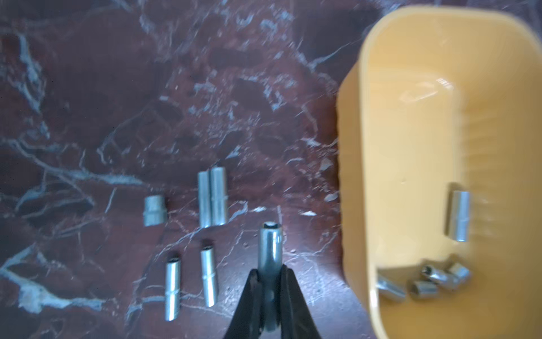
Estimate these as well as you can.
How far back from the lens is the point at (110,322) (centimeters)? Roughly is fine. 17
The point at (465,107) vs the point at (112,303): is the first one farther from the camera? Yes
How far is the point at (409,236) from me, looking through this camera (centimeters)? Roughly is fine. 20
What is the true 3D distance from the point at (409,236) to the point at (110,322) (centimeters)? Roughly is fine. 29
